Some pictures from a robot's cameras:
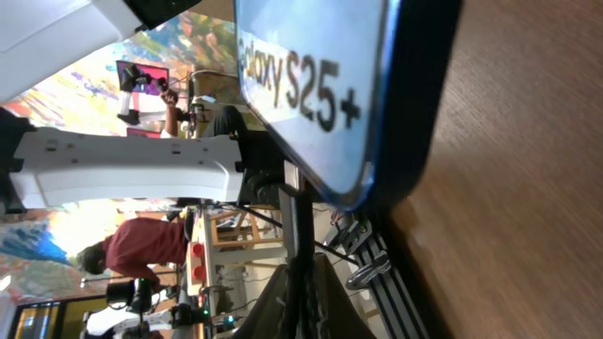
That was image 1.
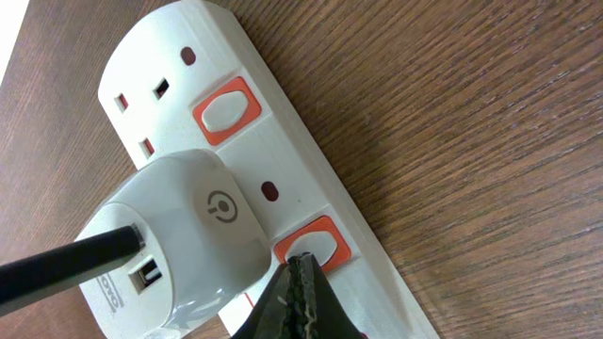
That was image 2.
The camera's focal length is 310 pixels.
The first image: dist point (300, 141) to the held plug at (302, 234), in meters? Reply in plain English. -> Around 0.04 metres.
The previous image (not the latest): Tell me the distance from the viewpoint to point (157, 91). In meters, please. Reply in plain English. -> Approximately 2.11 metres.
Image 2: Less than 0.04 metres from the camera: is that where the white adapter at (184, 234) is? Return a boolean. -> False
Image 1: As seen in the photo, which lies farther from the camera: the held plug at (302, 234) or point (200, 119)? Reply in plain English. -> My answer is point (200, 119).
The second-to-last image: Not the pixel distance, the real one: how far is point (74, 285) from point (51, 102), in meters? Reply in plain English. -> Approximately 2.52 metres.
